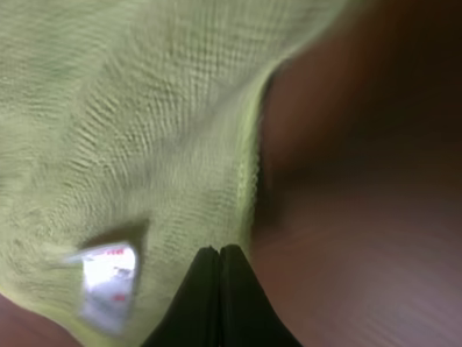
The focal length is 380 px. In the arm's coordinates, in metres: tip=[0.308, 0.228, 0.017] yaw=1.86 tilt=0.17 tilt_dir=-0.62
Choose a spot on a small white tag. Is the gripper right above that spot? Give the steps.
Small white tag: pixel (109, 260)
Going straight down, the gripper lands at: (227, 196)
Error right in the image: about -0.046 m
Error up in the image: about -0.039 m
Image right, in the arm's axes = (cos(yaw), sin(yaw)) = (cos(1.86), sin(1.86)) = (-0.285, 0.958)
Image up, in the arm's axes = (-sin(yaw), cos(yaw)) = (-0.958, -0.285)
Move = error right * image right + error up * image up = -0.046 * (-0.285, 0.958) + (-0.039) * (-0.958, -0.285) = (0.050, -0.033) m
Goal = tip + move = (0.308, 0.228) + (0.050, -0.033) = (0.358, 0.195) m
Length of the move = sqrt(0.050^2 + (-0.033)^2) = 0.060 m
Lined up (within 0.02 m)? 0.060 >= 0.02, so no
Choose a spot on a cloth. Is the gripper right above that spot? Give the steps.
Cloth: pixel (66, 51)
Going straight down, the gripper lands at: (227, 196)
Error right in the image: about -0.049 m
Error up in the image: about 0.044 m
Image right, in the arm's axes = (cos(yaw), sin(yaw)) = (cos(1.86), sin(1.86)) = (-0.285, 0.958)
Image up, in the arm's axes = (-sin(yaw), cos(yaw)) = (-0.958, -0.285)
Move = error right * image right + error up * image up = -0.049 * (-0.285, 0.958) + 0.044 * (-0.958, -0.285) = (-0.028, -0.059) m
Goal = tip + move = (0.308, 0.228) + (-0.028, -0.059) = (0.280, 0.169) m
Length of the move = sqrt((-0.028)^2 + (-0.059)^2) = 0.065 m
Lined up (within 0.02 m)? 0.065 >= 0.02, so no
